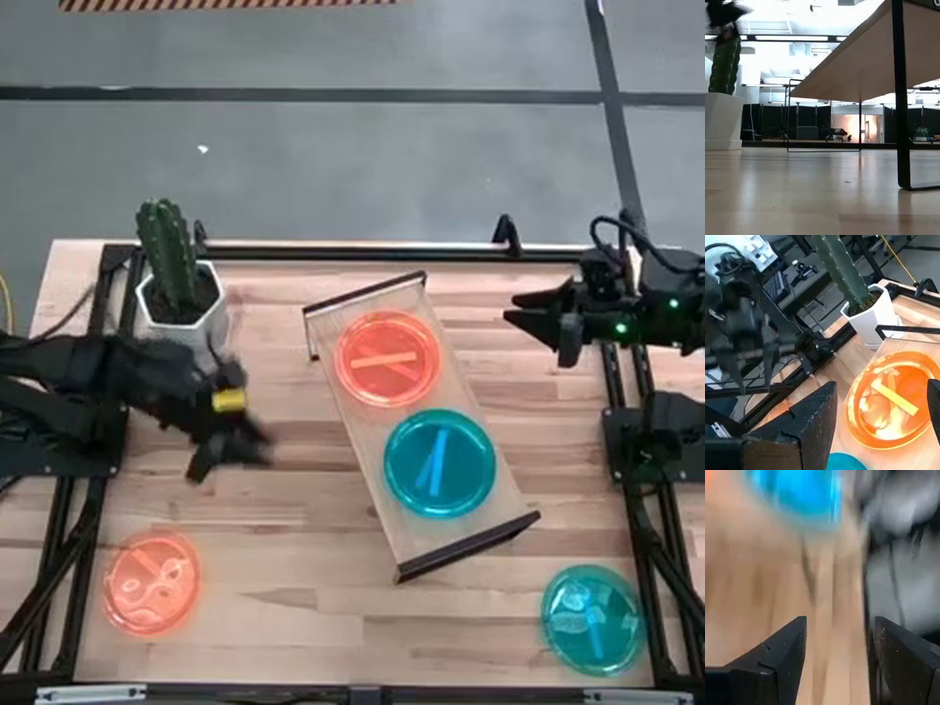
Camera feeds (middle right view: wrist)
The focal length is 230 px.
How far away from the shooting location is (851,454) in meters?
0.31

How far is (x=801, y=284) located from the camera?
108.1 cm

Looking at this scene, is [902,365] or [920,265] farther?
[920,265]

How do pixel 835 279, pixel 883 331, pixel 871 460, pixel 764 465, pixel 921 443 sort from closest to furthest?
1. pixel 764 465
2. pixel 921 443
3. pixel 871 460
4. pixel 883 331
5. pixel 835 279

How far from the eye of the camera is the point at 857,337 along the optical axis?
76.9cm

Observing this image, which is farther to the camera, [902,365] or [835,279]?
[835,279]

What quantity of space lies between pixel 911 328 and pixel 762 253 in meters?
3.24

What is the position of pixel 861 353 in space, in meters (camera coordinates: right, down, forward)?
(0.122, 0.004, 0.692)

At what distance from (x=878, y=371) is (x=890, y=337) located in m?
0.09

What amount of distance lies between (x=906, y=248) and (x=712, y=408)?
10.820 feet

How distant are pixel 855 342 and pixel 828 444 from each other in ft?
2.23

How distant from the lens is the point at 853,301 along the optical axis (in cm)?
58.4

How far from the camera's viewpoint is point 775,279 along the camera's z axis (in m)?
1.37

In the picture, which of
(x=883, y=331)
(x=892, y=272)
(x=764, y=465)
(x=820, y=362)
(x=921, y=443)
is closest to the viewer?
(x=764, y=465)

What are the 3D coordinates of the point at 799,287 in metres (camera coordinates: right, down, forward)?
(-0.101, -0.300, 1.078)

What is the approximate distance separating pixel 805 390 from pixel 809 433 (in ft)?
2.32

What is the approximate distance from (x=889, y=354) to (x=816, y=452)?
317 millimetres

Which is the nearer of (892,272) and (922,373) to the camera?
(922,373)

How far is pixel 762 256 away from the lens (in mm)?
3189

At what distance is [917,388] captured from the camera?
0.31 m

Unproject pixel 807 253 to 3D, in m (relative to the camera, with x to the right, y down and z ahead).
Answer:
(-0.090, -0.618, 1.442)

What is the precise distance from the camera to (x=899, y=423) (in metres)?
0.29

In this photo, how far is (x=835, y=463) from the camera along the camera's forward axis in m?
0.31
